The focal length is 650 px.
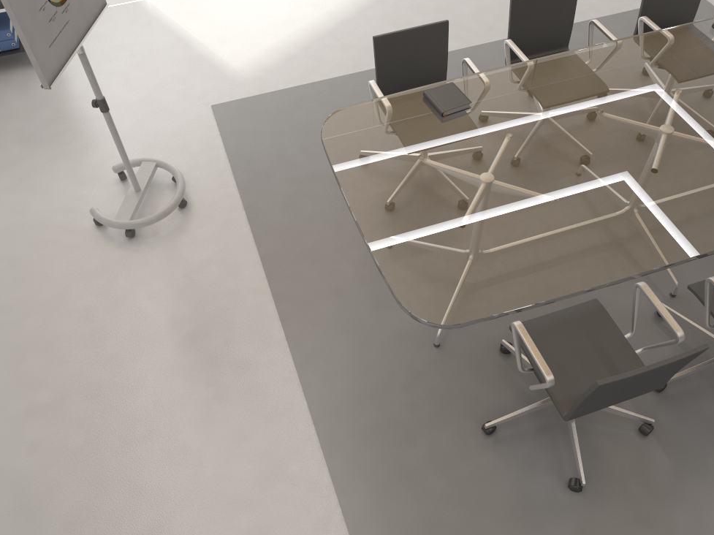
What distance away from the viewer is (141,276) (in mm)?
3420

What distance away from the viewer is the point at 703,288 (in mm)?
2749

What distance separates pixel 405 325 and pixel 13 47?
11.3 ft

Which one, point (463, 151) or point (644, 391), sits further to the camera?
point (463, 151)

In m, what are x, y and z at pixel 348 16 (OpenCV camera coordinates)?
(-0.06, -1.90, 4.92)

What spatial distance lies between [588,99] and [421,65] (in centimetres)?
92

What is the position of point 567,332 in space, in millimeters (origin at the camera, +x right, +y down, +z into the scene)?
(856, 266, 2630)

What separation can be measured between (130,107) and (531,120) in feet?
8.80

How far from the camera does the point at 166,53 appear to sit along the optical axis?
184 inches

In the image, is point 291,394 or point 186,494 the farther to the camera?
point 291,394

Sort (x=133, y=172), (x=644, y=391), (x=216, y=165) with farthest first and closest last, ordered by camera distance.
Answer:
(x=216, y=165) → (x=133, y=172) → (x=644, y=391)

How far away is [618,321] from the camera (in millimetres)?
3159

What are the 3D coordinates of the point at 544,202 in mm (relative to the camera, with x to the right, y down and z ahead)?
(774, -268, 2679)

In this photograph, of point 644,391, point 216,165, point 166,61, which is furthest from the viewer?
point 166,61

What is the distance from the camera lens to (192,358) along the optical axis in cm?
310

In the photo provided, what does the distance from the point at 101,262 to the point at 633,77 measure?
2.89 meters

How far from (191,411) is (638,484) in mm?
1941

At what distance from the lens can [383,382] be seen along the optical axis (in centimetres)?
299

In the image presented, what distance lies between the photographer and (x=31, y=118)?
4.27m

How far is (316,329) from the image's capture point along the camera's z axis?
10.4 ft

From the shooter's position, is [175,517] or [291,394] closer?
[175,517]

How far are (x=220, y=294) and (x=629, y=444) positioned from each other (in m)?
2.05

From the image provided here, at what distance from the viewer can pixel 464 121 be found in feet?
9.88
